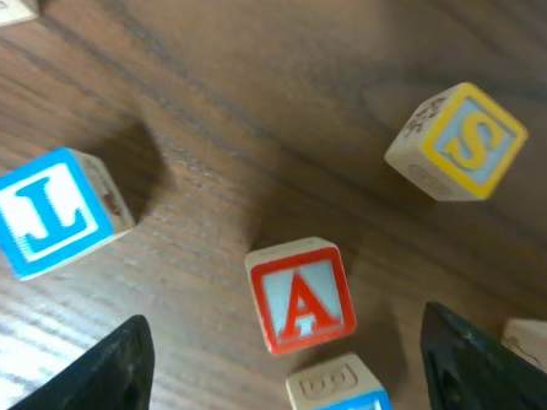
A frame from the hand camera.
up or down in the picture so the gripper points at the block @ (454, 150) Up
How much must you move, and which ways, to put your fingers on the cube @ (53, 209)? I need it in centimetres. 6.6 cm to the left, then 2.0 cm up, then 3.2 cm forward
Which direction and how far sideways to align the fingertips with the block @ (454, 150)? I need it in centimetres. 5.9 cm to the right
